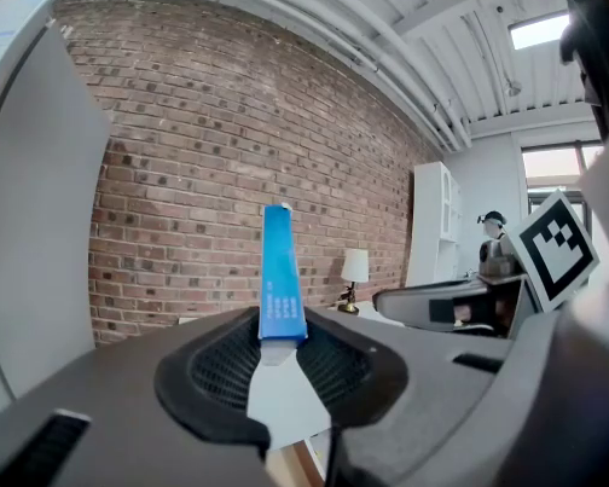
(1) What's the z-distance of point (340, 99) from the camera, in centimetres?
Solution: Its depth is about 98.5 cm.
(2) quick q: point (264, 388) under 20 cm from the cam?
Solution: no
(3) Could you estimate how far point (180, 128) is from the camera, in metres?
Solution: Close to 0.532 m.
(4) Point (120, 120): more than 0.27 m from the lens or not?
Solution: yes
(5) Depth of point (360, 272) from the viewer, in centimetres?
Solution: Maybe 99.6 cm.
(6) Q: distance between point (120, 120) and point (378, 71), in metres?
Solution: roughly 1.656 m
